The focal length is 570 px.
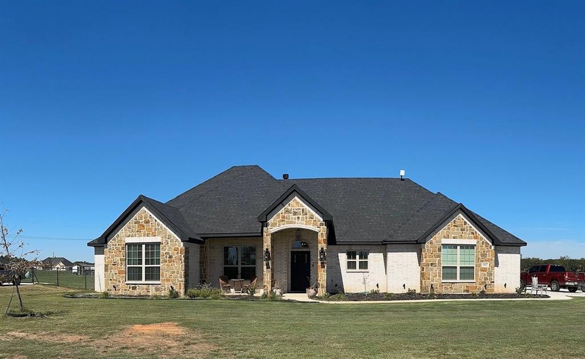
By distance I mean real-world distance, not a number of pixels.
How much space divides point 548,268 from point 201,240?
23.8 metres

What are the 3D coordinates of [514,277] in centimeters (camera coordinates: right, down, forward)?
(1285, 565, 3275)

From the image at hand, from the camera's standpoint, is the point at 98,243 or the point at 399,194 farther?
the point at 399,194

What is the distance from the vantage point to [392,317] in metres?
19.9

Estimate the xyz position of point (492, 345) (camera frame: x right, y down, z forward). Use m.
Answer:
(5.02, 4.17, 14.23)

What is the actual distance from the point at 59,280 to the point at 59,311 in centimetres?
3751

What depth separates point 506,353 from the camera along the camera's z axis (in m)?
13.2

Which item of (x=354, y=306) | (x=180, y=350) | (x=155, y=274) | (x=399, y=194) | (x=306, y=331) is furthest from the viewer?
(x=399, y=194)

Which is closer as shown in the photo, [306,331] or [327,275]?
[306,331]

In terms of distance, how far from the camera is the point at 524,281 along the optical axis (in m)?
39.8

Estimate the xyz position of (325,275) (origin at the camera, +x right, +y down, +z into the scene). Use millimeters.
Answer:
(1689, 4964, 29094)

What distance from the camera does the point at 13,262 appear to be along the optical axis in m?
19.8

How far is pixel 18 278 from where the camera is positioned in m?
19.9

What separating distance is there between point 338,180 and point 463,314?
19.3 m

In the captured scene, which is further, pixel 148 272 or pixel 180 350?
pixel 148 272

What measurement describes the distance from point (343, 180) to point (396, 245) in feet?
29.2

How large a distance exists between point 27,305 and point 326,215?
1426cm

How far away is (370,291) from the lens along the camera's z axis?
31.7m

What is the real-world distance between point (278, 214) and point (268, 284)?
143 inches

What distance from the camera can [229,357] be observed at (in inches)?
496

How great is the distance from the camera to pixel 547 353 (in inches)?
520

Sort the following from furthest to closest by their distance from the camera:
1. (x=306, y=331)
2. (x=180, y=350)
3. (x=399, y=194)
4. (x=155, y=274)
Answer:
(x=399, y=194), (x=155, y=274), (x=306, y=331), (x=180, y=350)

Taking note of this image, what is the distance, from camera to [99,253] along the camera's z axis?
32281 millimetres
